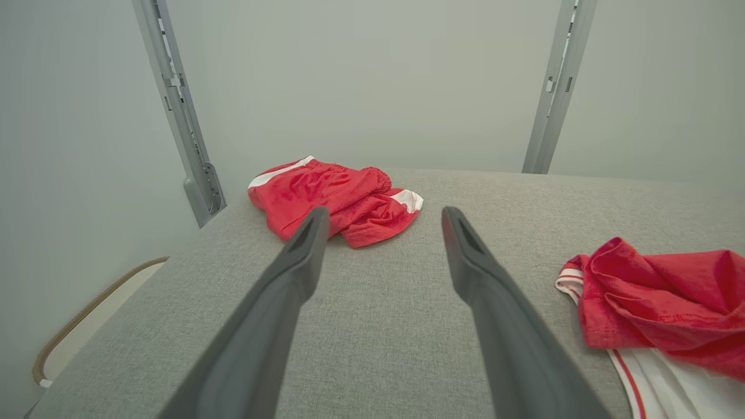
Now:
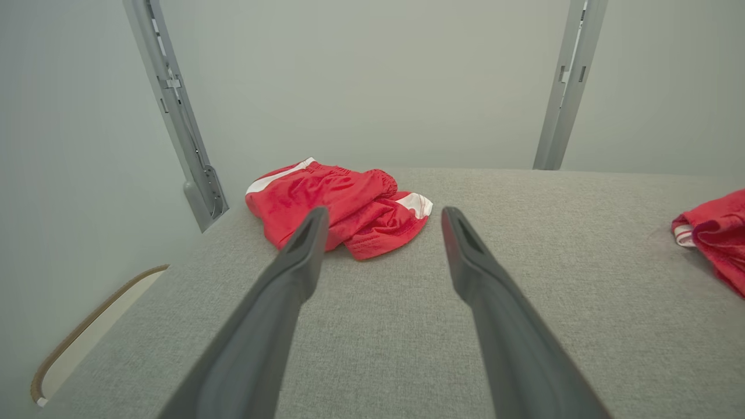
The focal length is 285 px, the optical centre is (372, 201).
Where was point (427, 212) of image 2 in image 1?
[418, 207]
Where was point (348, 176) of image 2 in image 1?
[345, 172]
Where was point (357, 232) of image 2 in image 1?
[353, 222]
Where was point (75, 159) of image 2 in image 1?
[82, 151]
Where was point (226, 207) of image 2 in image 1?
[223, 204]
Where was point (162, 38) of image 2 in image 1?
[167, 37]
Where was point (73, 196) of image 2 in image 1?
[79, 187]
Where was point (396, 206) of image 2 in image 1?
[389, 201]
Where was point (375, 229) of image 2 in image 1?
[369, 220]
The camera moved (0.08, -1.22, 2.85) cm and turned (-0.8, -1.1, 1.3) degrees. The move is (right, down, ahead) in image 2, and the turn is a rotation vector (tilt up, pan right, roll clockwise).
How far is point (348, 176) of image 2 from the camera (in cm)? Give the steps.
In image 1: (345, 172)
Lens distortion: small
Without the rotation = (345, 172) rotated by (0.8, 1.1, -1.3) degrees = (350, 169)
Disparity in y = 169 - 176 = -7 px, too small to triangulate
Estimated depth ≈ 38.0 cm
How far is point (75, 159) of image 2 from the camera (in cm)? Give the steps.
In image 1: (82, 151)
Lens distortion: too large to triangulate
Estimated depth ≈ 47.9 cm
